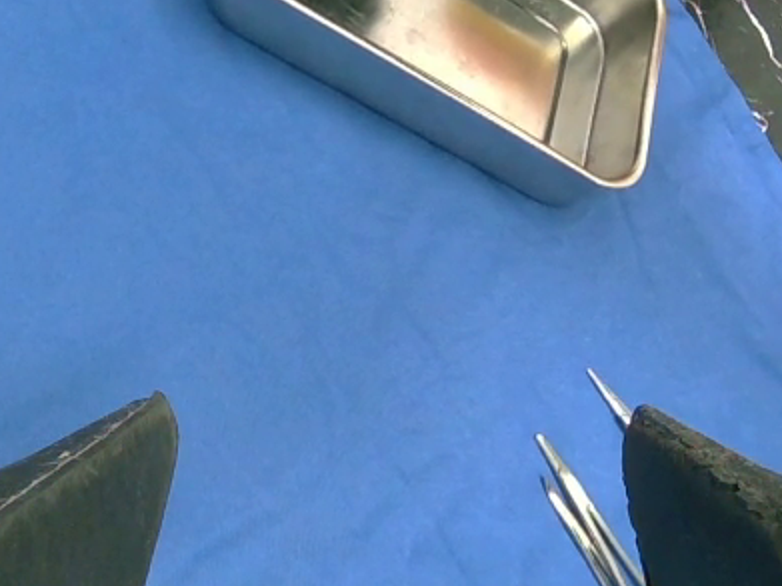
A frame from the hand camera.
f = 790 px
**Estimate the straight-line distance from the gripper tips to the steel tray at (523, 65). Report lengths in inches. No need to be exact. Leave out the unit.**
14

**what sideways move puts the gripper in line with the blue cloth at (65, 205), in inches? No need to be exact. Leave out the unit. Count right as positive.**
-5

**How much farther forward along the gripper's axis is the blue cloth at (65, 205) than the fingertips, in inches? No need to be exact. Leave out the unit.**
6

